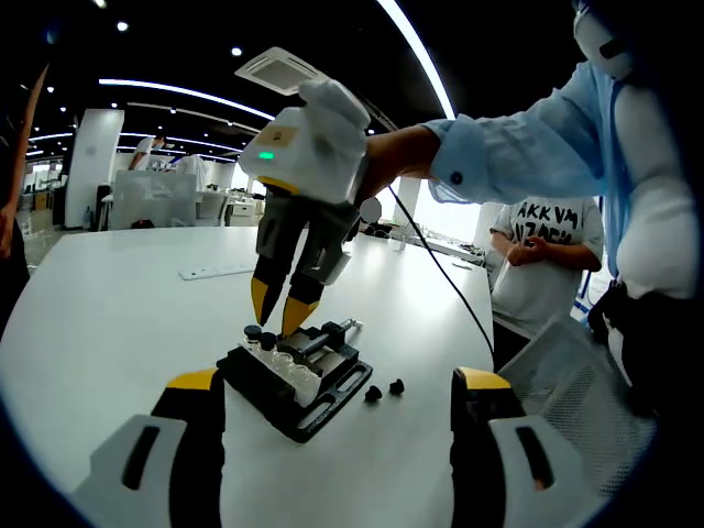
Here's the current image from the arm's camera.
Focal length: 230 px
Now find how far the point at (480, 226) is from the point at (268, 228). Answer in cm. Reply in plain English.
The actual distance between the point at (268, 228) and the point at (480, 226) is close to 471.8 centimeters.
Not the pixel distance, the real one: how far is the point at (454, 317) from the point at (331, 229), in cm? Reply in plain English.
The real-world distance between the point at (454, 317) and the point at (331, 229) is approximately 49.2 centimeters.
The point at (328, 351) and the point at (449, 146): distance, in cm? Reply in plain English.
Between the point at (328, 351) and the point at (449, 146), the distance is 26.9 centimeters.
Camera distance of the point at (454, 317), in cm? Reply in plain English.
Seen from the camera, the point at (454, 317) lies at a depth of 53.7 centimeters.
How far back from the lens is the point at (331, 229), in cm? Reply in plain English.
The point at (331, 229) lies at roughly 17.5 centimeters from the camera.
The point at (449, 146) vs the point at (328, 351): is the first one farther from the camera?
No.
